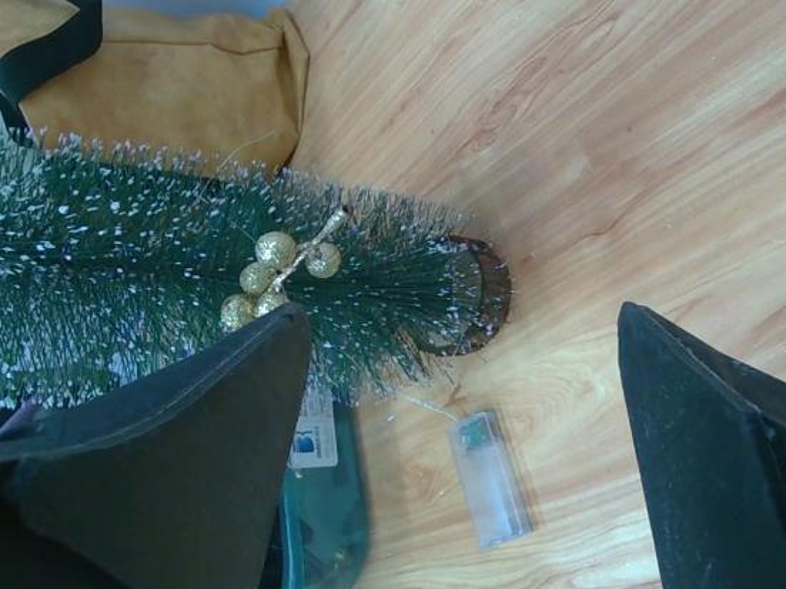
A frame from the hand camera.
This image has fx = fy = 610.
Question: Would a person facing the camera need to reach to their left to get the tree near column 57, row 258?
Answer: no

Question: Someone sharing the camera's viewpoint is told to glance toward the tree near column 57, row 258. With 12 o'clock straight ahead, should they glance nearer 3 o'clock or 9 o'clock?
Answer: 9 o'clock

